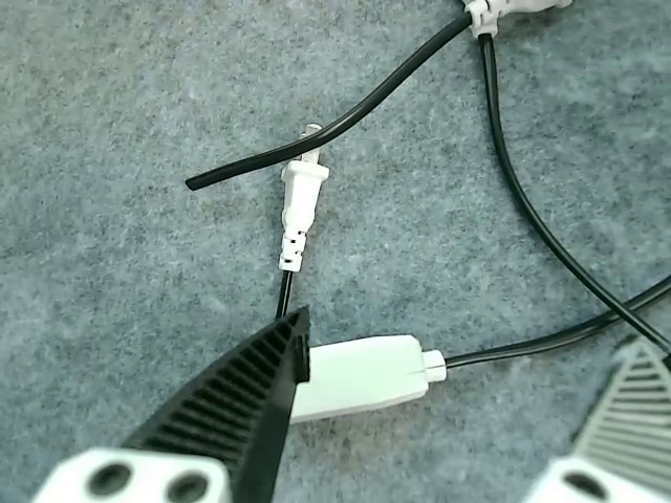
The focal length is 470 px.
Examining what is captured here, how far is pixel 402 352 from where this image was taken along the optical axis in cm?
14.2

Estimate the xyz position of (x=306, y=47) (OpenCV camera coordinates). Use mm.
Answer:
(-12, -84, 197)

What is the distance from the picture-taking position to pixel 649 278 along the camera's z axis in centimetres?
15.9

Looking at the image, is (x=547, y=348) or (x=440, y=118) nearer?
(x=547, y=348)

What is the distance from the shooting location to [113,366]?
0.181 metres

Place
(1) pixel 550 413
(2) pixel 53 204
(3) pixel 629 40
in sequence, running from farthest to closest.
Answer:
(2) pixel 53 204
(3) pixel 629 40
(1) pixel 550 413

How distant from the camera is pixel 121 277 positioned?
189 mm

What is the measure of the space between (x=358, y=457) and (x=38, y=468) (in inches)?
4.78

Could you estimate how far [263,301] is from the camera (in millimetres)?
177

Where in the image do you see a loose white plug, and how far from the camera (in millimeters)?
(299, 204), 167 millimeters

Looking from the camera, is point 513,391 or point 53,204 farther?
point 53,204

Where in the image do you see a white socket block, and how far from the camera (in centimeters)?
[362, 375], 14.0 centimeters

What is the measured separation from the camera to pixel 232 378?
3.85 inches

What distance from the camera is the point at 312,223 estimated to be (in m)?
0.181

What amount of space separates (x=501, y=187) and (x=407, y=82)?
56mm

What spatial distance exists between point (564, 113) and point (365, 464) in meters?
0.144

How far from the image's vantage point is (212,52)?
20.3 cm

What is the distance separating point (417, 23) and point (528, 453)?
0.164m

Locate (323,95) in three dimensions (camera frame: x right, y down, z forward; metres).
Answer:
(-0.005, -0.063, 0.191)
